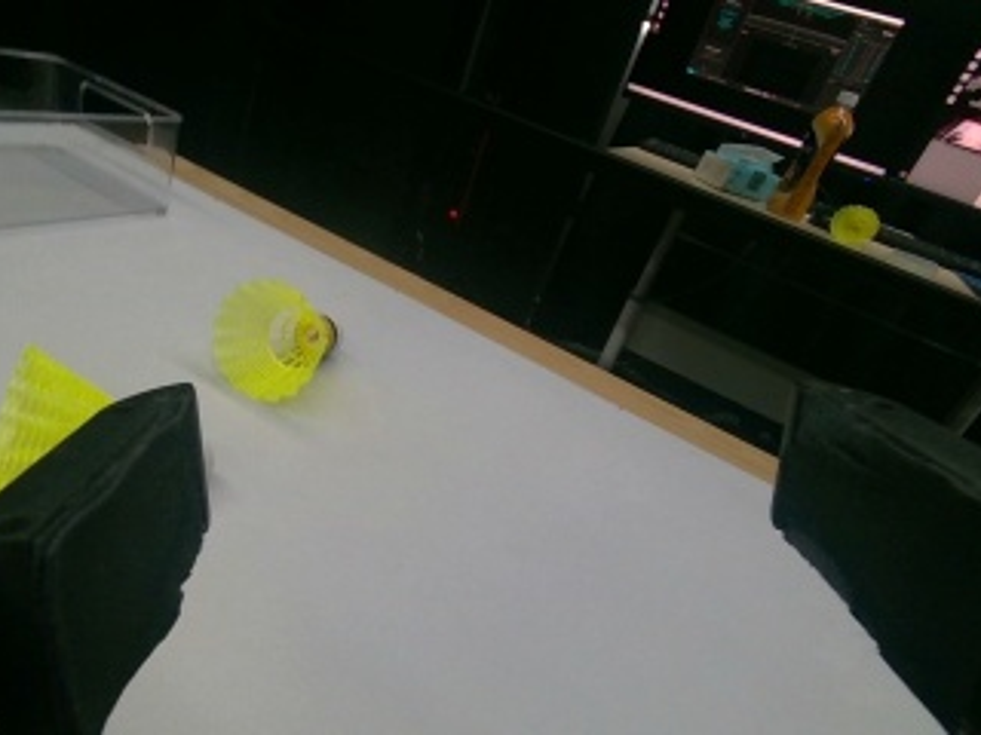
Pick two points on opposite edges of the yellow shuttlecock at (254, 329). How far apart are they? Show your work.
True size ≈ 6.1 cm
Opposite edges: (224, 302), (309, 377)
Apparent size = √((309 − 224)² + (377 − 302)²) = 113 px
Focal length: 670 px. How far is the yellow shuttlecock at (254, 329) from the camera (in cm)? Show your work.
Depth = focal length × true size / apparent size = 670 × 6.1 / 113 = 36.2 cm
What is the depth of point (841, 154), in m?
1.618
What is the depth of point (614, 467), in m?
0.414
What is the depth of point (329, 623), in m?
0.249
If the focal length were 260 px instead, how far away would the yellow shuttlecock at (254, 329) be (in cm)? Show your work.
Depth = focal length × true size / apparent size = 260 × 6.1 / 113 = 14.0 cm
